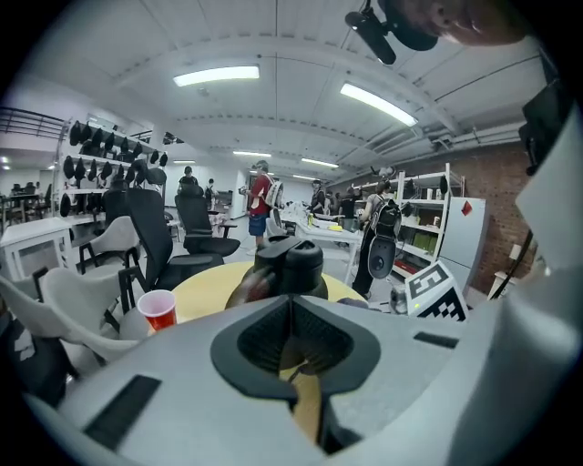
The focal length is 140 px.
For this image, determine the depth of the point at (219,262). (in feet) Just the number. 3.6
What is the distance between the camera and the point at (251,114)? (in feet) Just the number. 8.2
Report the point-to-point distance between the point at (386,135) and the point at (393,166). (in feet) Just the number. 3.6
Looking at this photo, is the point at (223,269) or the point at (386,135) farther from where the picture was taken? point at (386,135)
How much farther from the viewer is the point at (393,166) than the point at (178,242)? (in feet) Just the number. 1.6
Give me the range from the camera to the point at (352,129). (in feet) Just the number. 8.4
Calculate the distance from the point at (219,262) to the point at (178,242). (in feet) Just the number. 7.7
